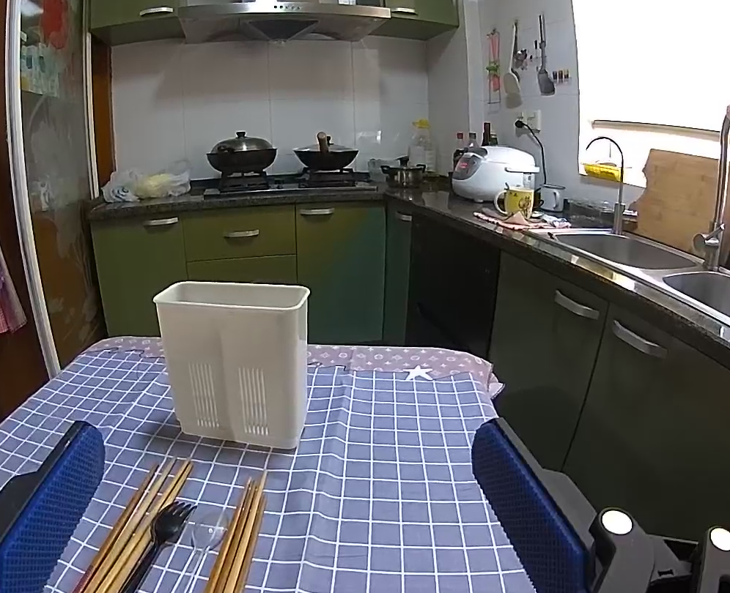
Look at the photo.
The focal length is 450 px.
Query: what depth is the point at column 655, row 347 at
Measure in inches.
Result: 25.6
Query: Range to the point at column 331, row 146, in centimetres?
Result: 198.8
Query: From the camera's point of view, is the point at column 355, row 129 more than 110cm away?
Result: Yes.
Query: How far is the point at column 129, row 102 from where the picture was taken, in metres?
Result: 1.927
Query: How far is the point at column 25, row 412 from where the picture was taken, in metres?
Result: 0.437
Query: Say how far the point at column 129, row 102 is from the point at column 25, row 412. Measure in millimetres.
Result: 2029
